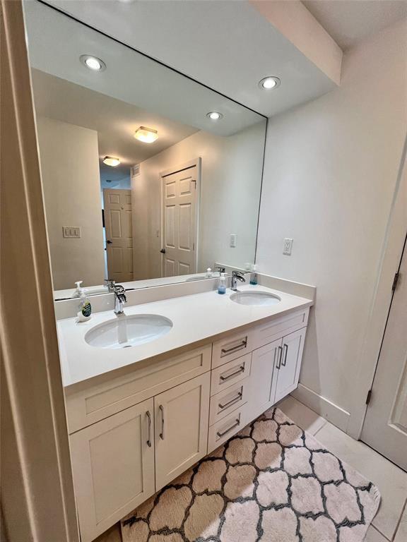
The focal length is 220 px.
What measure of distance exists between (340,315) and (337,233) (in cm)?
54

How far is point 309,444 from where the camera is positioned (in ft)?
4.48

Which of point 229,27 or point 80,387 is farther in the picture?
point 229,27

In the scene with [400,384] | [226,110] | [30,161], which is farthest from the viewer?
[226,110]

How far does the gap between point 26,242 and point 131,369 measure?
2.06ft

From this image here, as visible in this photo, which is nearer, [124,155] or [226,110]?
[124,155]

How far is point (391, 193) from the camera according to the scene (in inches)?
46.8

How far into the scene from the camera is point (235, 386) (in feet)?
3.93

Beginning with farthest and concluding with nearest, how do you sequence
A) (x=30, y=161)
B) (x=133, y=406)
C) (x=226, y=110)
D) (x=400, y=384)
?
1. (x=226, y=110)
2. (x=400, y=384)
3. (x=133, y=406)
4. (x=30, y=161)

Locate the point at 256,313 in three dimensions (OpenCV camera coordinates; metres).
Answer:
(0.31, 0.25, 1.29)

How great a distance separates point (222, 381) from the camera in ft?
3.71

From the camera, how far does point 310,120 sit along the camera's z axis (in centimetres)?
148

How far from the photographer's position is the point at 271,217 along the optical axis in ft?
5.88

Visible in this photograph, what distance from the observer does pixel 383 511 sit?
3.46 feet

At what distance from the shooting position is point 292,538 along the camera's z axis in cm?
95

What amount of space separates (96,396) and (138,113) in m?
1.48

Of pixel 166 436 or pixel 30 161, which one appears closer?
pixel 30 161

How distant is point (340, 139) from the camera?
53.5 inches

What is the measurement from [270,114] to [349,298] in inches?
57.8

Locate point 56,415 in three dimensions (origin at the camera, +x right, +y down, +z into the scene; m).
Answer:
(-0.25, 0.24, 0.37)

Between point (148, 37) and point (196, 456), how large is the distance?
2030 millimetres

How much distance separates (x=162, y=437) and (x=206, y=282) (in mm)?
1010

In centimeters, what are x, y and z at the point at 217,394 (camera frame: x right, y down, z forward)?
(7, 64, 112)
